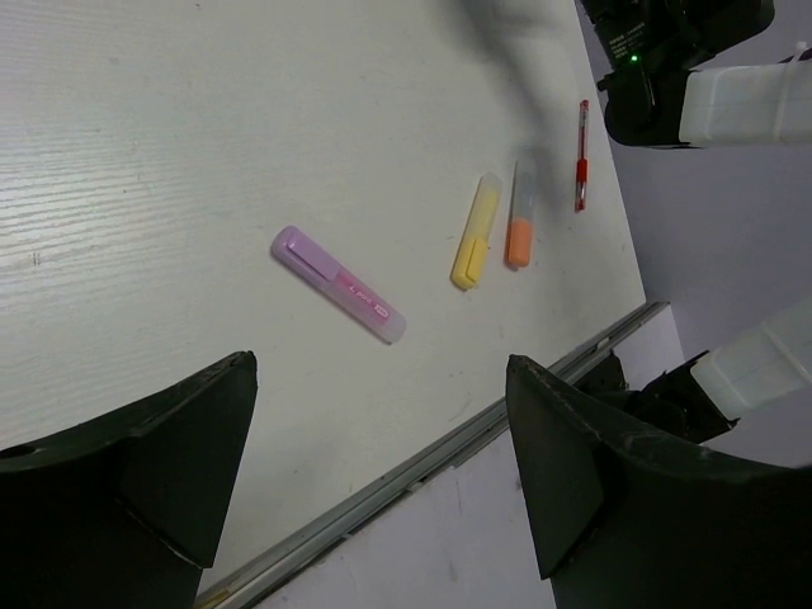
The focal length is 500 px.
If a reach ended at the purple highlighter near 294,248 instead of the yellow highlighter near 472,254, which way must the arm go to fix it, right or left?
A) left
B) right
B
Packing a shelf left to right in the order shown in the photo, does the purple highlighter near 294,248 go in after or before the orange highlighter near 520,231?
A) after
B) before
B
